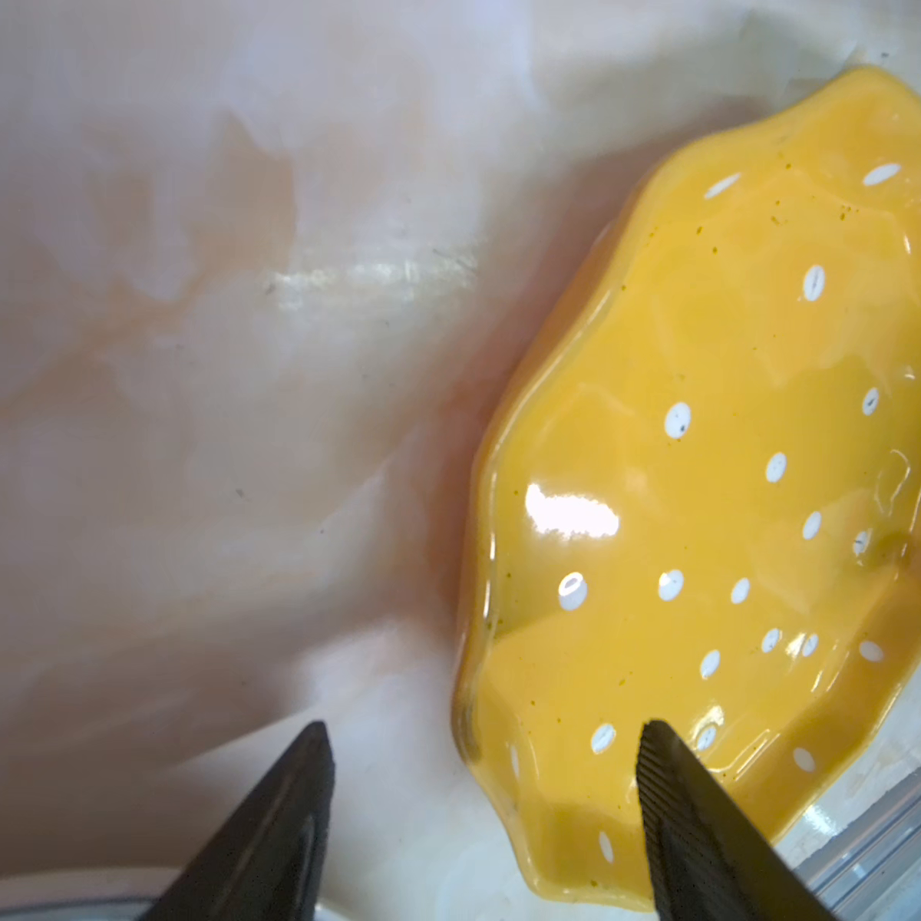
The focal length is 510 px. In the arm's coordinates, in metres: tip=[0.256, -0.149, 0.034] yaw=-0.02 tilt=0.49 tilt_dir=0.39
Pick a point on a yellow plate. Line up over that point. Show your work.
Yellow plate: pixel (737, 465)
Spot straight below the gripper: (465, 717)
Error right in the image ≈ 0.083 m
Error up in the image ≈ 0.035 m
Image right, in the arm's axes = (cos(yaw), sin(yaw)) = (cos(-0.02), sin(-0.02)) = (1.000, -0.020)
Image up, in the arm's axes = (-sin(yaw), cos(yaw)) = (0.020, 1.000)
Move = error right · image right + error up · image up = 0.083 · (1.000, -0.020) + 0.035 · (0.020, 1.000) = (0.084, 0.033) m
Goal = tip + move = (0.256, -0.149) + (0.084, 0.033) = (0.340, -0.116) m
Length of the move = √(0.084² + 0.033²) = 0.090 m
Lined up already (within 0.02 m)? 0.090 ≥ 0.02, so no
